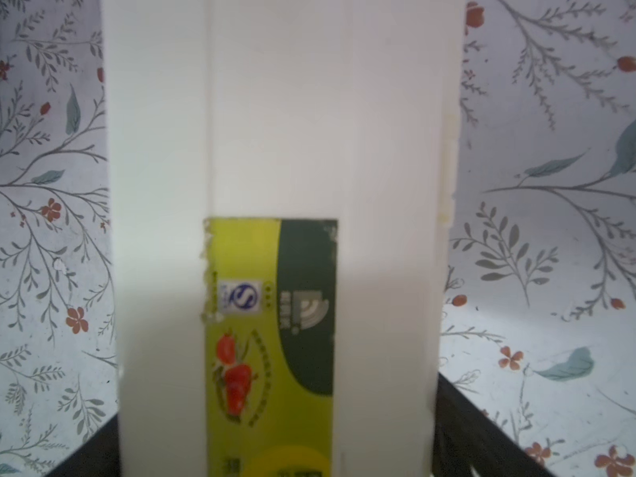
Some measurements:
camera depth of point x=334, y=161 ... 5.9cm
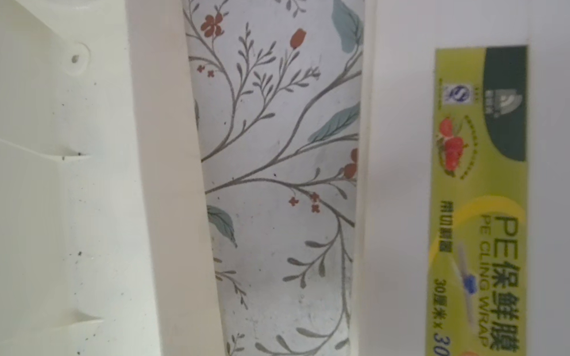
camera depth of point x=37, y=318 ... 16.8cm
